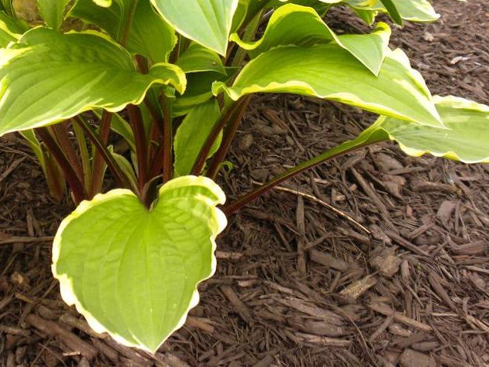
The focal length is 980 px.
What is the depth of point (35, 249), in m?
0.893
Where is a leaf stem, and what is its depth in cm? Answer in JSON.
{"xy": [303, 168], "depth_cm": 88.4}
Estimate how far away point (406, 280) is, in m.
0.921
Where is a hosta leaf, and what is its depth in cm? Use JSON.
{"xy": [338, 80], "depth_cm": 75.0}
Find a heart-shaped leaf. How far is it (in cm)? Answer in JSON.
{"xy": [139, 258], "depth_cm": 72.9}
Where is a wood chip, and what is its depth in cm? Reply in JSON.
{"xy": [62, 336], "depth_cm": 81.6}
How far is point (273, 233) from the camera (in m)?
0.947
